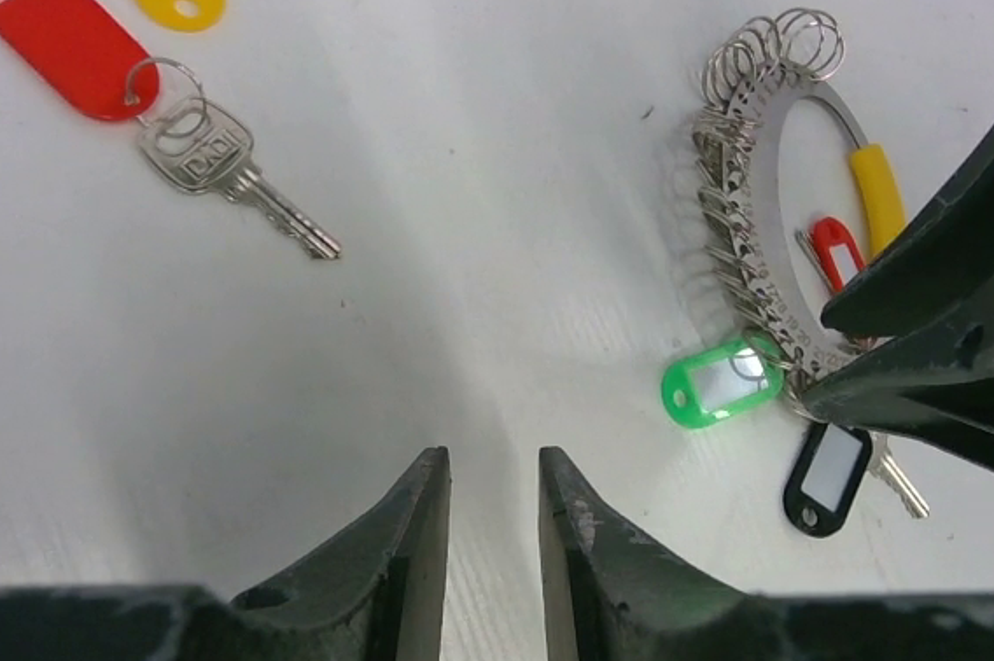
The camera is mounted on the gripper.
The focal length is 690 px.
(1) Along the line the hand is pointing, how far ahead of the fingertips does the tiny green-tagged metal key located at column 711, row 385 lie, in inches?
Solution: Approximately 2.2 inches
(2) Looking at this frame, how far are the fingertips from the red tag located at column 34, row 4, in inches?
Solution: Approximately 5.8 inches
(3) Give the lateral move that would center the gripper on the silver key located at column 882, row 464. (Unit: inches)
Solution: 5.5 inches to the right
